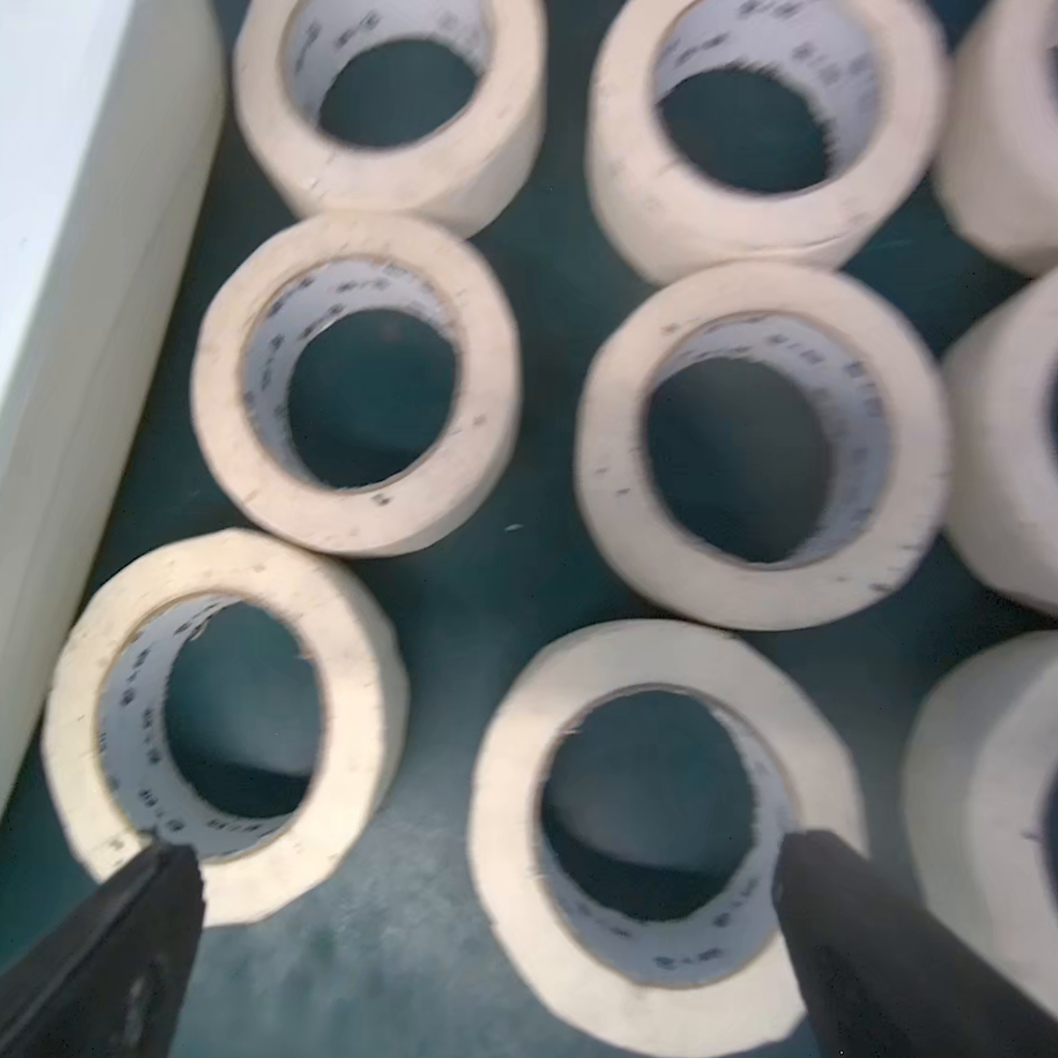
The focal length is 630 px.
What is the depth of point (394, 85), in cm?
28.1
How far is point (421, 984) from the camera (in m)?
0.23
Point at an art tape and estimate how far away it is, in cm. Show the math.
Pixel: (616, 462)
Opposite edges: (575, 446), (948, 446)
Apparent size = 948 − 575 = 373 px
True size ≈ 12.1 cm
Depth = focal length × true size / apparent size = 630 × 12.1 / 373 = 20.4 cm
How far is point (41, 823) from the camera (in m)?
0.24
